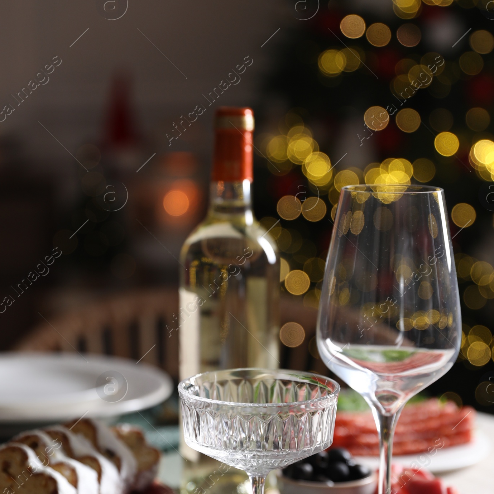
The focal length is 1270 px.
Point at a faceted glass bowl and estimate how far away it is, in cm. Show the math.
Position in the image: (258, 416)
Opposite edges: (183, 415), (334, 416)
Size in pixels = sqrt((334 - 183)**2 + (416 - 415)**2) = 151 px
True size ~ 8.9 cm
Distance from the camera = focal length * true size / size in pixels = 1270 * 8.9 / 151 = 74.9 cm
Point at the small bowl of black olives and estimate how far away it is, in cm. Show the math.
Position in the image: (325, 483)
Opposite edges: (279, 490), (375, 474)
Size in pixels = sqrt((375 - 279)**2 + (490 - 474)**2) = 97 px
True size ~ 6.8 cm
Distance from the camera = focal length * true size / size in pixels = 1270 * 6.8 / 97 = 89.0 cm
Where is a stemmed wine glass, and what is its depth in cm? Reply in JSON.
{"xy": [389, 329], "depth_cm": 78.5}
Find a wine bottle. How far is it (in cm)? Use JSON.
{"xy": [228, 298], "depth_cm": 94.4}
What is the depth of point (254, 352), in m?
0.94
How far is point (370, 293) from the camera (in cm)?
78.1
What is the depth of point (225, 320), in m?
0.94
